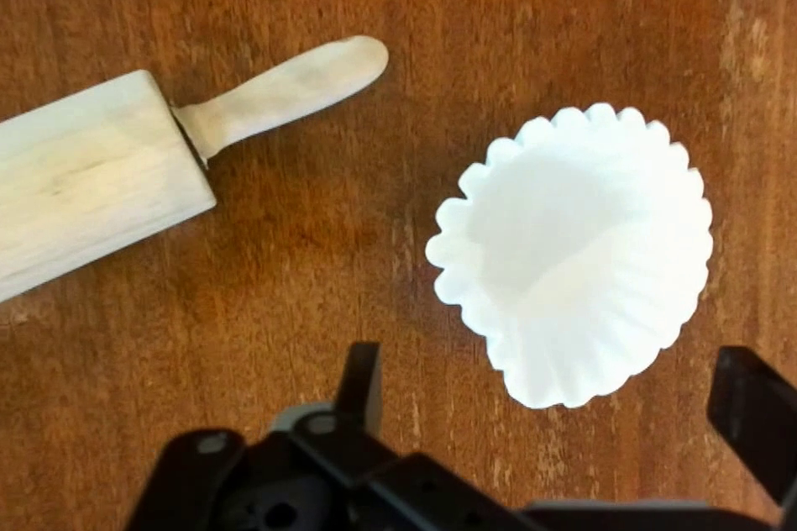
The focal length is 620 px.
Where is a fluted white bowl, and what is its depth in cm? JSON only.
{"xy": [574, 256], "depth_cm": 33.3}
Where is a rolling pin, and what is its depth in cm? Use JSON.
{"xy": [45, 191], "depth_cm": 21.0}
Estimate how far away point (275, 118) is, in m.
0.253
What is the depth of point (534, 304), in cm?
33.5
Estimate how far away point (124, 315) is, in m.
0.278
